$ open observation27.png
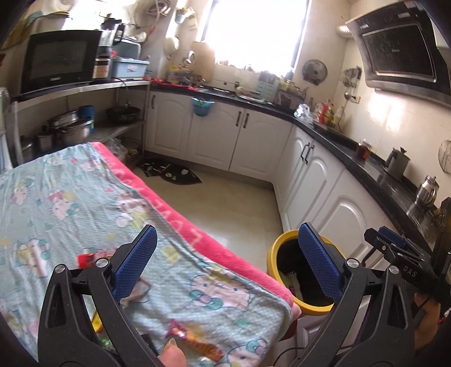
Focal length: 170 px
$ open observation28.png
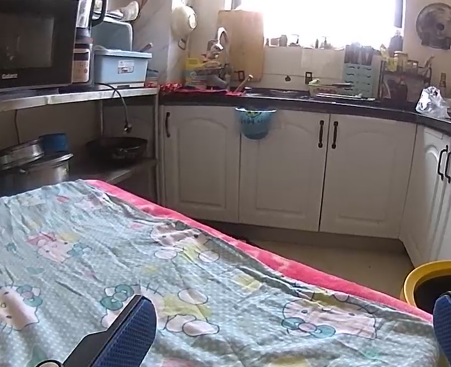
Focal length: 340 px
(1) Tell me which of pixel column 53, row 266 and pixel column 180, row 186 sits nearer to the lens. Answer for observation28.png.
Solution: pixel column 53, row 266
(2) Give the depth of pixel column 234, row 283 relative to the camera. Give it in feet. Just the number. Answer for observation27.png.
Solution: 0.8
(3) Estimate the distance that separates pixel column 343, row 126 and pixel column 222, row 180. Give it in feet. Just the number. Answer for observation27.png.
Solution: 4.3
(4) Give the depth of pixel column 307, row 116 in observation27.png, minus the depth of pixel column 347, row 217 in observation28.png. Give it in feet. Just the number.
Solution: -1.0
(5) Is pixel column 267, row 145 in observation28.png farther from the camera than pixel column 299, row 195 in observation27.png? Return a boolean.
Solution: True
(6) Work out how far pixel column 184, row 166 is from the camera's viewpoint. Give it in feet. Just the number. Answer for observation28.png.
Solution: 5.7
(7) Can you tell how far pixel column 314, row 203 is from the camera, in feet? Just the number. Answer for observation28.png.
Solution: 5.3
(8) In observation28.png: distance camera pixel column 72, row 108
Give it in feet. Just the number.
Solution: 5.1
